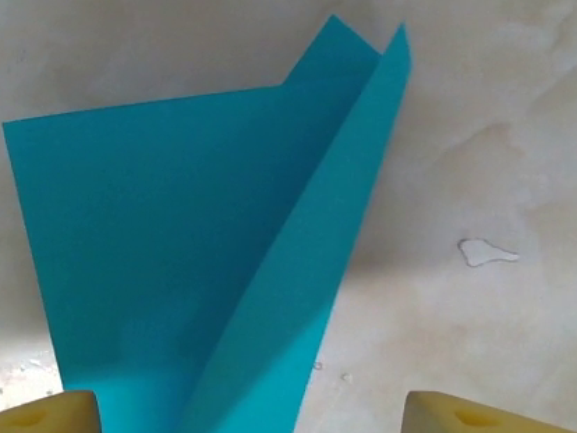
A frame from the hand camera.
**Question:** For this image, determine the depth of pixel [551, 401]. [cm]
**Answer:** 15.2 centimeters

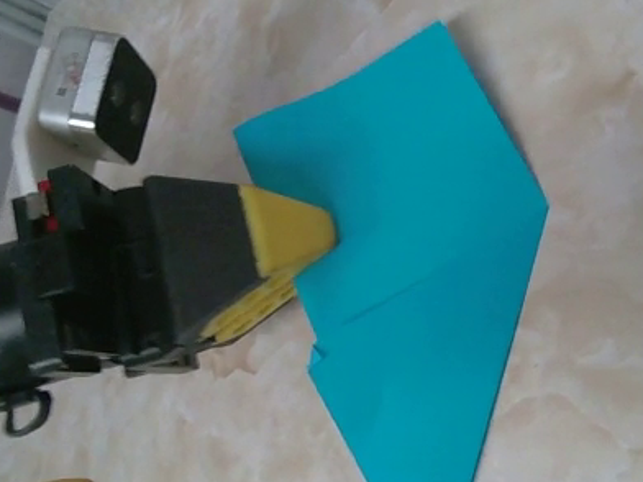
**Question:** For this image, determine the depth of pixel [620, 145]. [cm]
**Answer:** 19.7 centimeters

